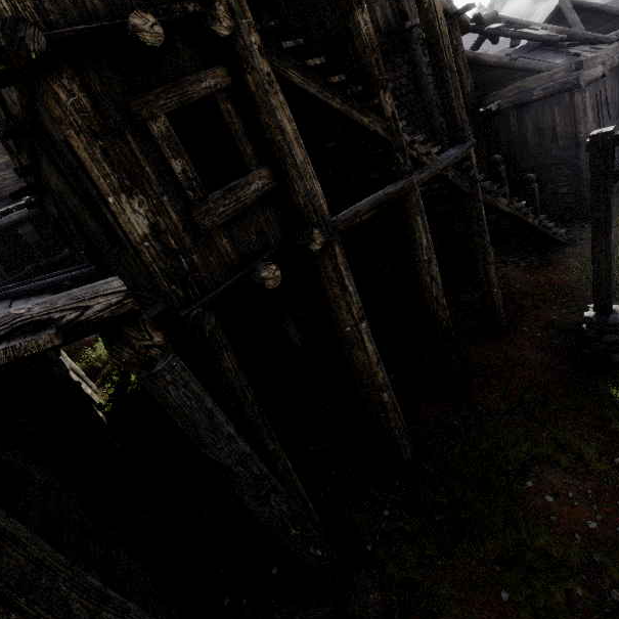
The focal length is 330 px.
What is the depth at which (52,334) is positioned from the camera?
8.52 ft

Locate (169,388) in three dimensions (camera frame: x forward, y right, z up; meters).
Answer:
(3.40, -1.47, -0.82)

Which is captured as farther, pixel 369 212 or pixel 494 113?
pixel 494 113

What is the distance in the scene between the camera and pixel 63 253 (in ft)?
50.8

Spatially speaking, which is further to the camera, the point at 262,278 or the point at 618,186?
the point at 618,186

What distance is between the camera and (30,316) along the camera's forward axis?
8.86 feet

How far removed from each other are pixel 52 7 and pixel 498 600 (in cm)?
856

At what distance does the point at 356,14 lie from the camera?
4.98 meters

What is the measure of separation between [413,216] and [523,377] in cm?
470

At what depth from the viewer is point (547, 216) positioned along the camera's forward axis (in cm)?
1370

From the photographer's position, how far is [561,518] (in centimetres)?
515

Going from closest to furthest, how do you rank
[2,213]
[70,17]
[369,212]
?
[70,17] < [369,212] < [2,213]

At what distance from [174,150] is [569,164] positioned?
583 inches

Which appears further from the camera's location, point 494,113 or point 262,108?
point 494,113

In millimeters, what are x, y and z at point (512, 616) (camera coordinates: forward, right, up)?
(4371, 2629, -3992)

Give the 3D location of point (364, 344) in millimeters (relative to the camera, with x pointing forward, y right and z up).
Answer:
(5557, 921, -580)

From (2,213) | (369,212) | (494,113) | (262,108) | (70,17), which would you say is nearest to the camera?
(70,17)

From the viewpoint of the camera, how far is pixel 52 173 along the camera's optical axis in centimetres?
507

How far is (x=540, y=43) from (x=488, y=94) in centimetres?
266

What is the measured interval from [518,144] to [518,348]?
943 cm

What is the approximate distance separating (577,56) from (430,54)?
31.8 ft

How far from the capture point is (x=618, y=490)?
5.22 metres

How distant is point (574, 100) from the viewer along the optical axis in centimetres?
1146
